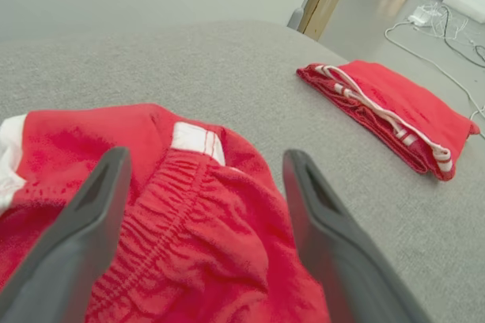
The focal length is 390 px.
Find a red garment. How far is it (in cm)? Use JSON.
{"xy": [423, 130], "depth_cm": 38.0}
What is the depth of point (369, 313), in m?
0.062
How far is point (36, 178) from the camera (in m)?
0.146
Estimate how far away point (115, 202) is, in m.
0.088
